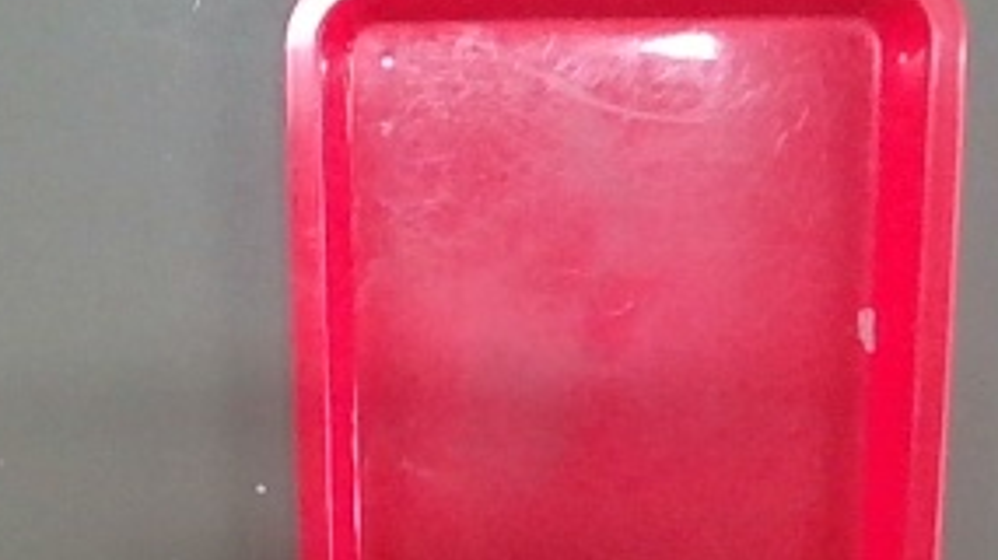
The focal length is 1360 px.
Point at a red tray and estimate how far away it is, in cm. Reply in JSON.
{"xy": [625, 197], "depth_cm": 56.1}
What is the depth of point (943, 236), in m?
0.538
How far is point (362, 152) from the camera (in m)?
0.559
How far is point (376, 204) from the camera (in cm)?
56.3
